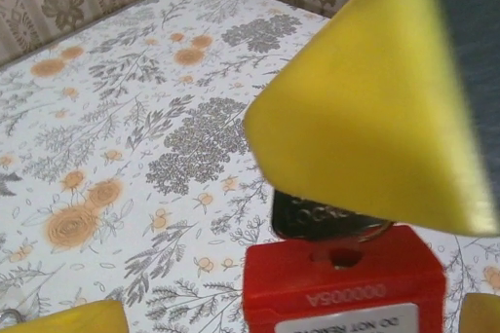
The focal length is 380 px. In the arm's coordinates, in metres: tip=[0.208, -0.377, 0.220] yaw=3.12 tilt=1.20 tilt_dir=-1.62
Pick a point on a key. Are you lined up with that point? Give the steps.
Key: at (319, 219)
Going straight down, the gripper lands at: (290, 315)
Offset right in the image ~ 0.004 m
Offset up in the image ~ 0.004 m
Image right, in the arm's axes = (cos(yaw), sin(yaw)) = (cos(3.12), sin(3.12)) = (-1.000, 0.022)
Image up, in the arm's axes = (-sin(yaw), cos(yaw)) = (-0.022, -1.000)
Move = offset right * image right + offset up * image up = 0.004 * (-1.000, 0.022) + 0.004 * (-0.022, -1.000) = (-0.004, -0.004) m
Target = tip + move = (0.208, -0.377) + (-0.004, -0.004) = (0.204, -0.381) m
Length of the move = sqrt((-0.004)**2 + (-0.004)**2) = 0.006 m
Lined up (within 0.02 m)? 0.006 < 0.02, so yes
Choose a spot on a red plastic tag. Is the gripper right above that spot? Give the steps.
Red plastic tag: at (343, 283)
Going straight down, the gripper lands at: (290, 315)
Offset right in the image ~ 0.009 m
Offset up in the image ~ -0.005 m (as if seen from straight overhead; perspective puts the point's pixel above the landing spot)
Image right, in the arm's axes = (cos(yaw), sin(yaw)) = (cos(3.12), sin(3.12)) = (-1.000, 0.022)
Image up, in the arm's axes = (-sin(yaw), cos(yaw)) = (-0.022, -1.000)
Move = offset right * image right + offset up * image up = 0.009 * (-1.000, 0.022) + (-0.005) * (-0.022, -1.000) = (-0.009, 0.005) m
Target = tip + move = (0.208, -0.377) + (-0.009, 0.005) = (0.199, -0.372) m
Length of the move = sqrt((-0.009)**2 + 0.005**2) = 0.010 m
Lined up (within 0.02 m)? 0.010 < 0.02, so yes
